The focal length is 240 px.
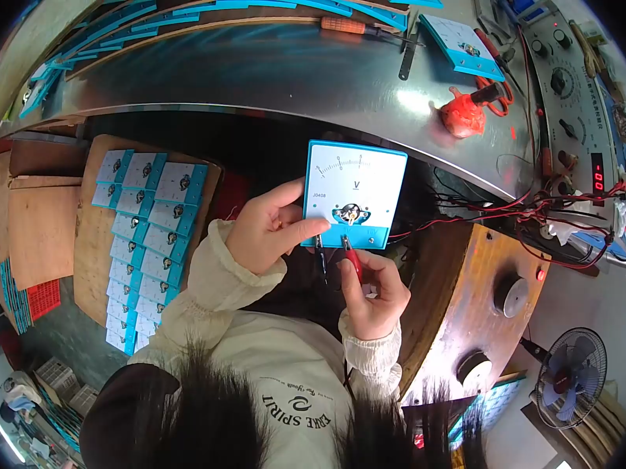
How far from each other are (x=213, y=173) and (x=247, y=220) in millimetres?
346

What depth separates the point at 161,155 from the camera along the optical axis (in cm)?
46.8

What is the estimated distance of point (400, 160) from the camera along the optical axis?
0.714ft

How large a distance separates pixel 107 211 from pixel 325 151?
0.65m

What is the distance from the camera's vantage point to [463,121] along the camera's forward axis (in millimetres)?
209

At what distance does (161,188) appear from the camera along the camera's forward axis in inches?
17.98

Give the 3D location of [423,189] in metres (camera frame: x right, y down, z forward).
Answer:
(0.518, -0.216, 1.029)

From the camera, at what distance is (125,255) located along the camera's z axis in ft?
1.52

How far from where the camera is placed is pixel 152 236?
1.545 feet

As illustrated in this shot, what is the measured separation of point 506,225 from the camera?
0.94 m

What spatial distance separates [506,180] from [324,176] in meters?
0.27

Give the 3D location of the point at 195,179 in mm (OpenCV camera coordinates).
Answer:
(-257, -123, 477)

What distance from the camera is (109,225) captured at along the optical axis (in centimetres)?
49.7

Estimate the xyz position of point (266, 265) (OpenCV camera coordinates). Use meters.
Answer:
(-0.045, 0.030, 0.228)

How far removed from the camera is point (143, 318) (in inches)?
19.30
